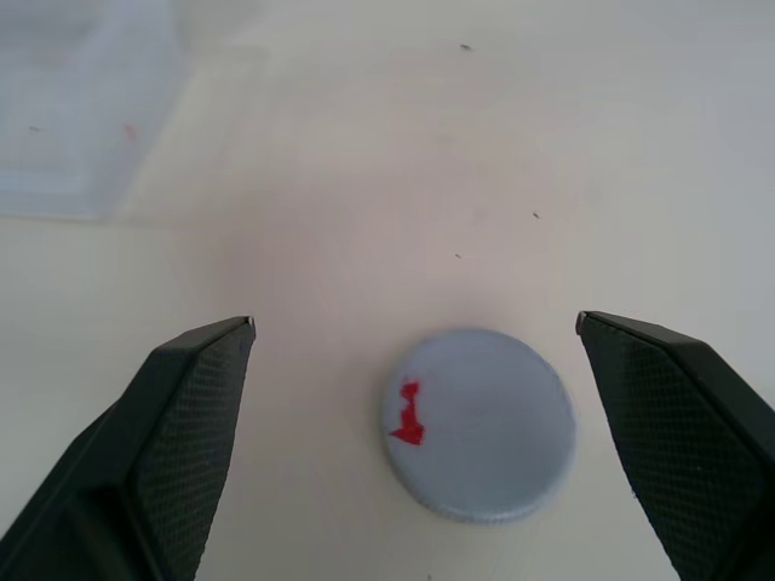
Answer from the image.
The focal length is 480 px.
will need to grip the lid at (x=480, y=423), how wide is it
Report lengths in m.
Best guess: 0.050 m.
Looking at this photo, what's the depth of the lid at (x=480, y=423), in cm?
12.3 cm, roughly.
